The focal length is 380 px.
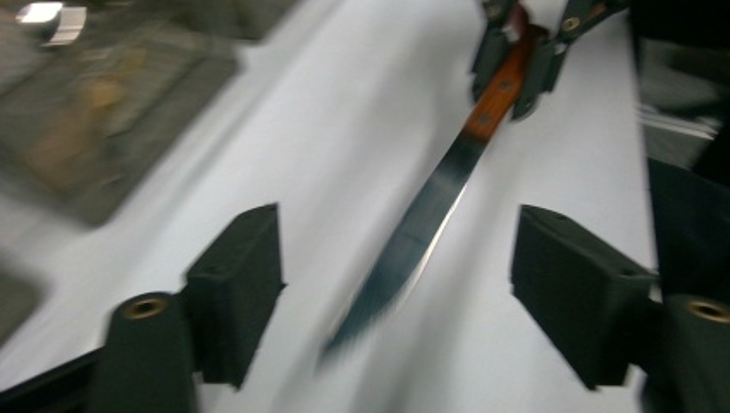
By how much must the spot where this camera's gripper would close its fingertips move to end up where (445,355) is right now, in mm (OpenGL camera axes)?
(24, -55, -42)

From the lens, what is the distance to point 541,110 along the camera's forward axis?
0.239 metres

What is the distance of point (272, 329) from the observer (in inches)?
6.34

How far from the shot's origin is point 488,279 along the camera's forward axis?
175 mm

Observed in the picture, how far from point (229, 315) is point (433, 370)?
11.1 centimetres

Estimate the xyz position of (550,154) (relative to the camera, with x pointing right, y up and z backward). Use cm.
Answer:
(10.9, 3.1, -21.9)

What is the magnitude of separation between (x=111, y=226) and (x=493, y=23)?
0.228 m

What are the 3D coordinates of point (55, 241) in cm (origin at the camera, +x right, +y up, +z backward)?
(-15.3, -1.7, -18.4)

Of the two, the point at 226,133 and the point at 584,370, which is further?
the point at 226,133

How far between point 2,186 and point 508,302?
10.64 inches

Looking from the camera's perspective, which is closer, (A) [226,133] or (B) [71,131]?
(B) [71,131]

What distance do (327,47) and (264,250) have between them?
0.766ft

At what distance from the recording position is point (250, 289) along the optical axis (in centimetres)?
7.4

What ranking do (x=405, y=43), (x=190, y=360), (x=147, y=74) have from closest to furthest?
(x=190, y=360) → (x=147, y=74) → (x=405, y=43)

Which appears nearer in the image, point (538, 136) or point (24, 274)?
point (24, 274)

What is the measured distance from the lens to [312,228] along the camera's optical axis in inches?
7.46

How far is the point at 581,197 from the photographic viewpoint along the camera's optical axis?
201mm

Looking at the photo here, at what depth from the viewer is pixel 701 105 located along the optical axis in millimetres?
1138

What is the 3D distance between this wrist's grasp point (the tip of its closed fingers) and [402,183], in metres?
0.095

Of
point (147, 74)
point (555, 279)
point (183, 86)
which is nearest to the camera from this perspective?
point (555, 279)

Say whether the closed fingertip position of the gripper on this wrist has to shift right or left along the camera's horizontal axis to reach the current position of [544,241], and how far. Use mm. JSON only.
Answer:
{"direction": "right", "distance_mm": 31}

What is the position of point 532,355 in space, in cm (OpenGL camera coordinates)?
(7.0, -6.2, -15.5)

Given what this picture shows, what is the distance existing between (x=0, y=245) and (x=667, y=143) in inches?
53.19

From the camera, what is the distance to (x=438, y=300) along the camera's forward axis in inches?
6.65

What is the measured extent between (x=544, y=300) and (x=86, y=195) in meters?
0.200

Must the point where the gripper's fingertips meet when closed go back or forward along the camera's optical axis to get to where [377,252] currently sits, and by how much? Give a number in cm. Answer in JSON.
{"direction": "forward", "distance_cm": 6.9}

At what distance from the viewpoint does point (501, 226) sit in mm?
191
